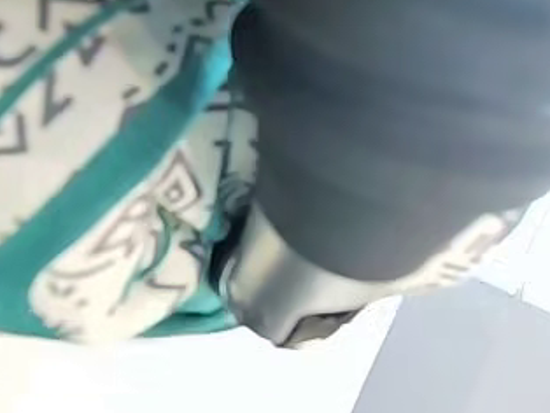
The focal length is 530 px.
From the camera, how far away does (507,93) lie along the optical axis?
0.226 ft

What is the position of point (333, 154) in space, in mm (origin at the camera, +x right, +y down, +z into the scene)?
(8, -7, 73)

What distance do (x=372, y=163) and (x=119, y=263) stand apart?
44mm

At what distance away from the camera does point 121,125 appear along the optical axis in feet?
0.25

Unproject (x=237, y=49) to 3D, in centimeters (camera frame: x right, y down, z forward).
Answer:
(-0.6, -2.3, 7.6)

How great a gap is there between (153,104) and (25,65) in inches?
0.77

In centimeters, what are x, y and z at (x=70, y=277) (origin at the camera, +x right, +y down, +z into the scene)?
(-3.4, 1.2, 8.6)

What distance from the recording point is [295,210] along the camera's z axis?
0.270 ft

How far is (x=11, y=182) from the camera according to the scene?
7.6cm

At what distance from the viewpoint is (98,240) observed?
0.08 m

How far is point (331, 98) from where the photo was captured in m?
0.07

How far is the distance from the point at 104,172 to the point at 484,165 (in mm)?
53

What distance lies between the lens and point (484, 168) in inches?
2.89

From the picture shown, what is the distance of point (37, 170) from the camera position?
0.248 feet

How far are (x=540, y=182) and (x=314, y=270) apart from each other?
0.03 metres

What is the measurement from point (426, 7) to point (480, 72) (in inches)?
0.45

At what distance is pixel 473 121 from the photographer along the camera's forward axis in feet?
0.23
